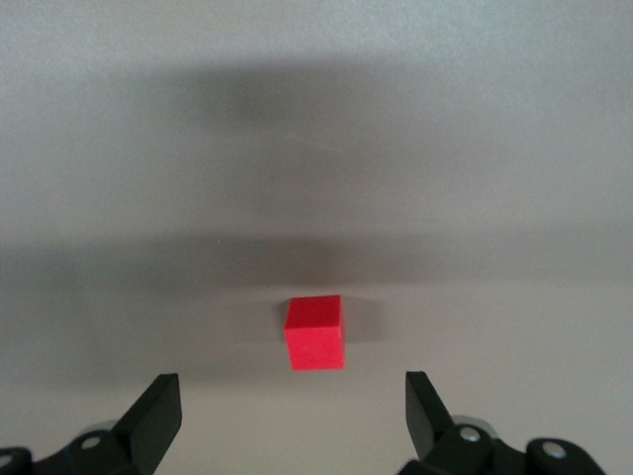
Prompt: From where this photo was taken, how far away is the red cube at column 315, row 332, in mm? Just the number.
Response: 240

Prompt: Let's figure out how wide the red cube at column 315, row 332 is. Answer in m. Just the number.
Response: 0.037

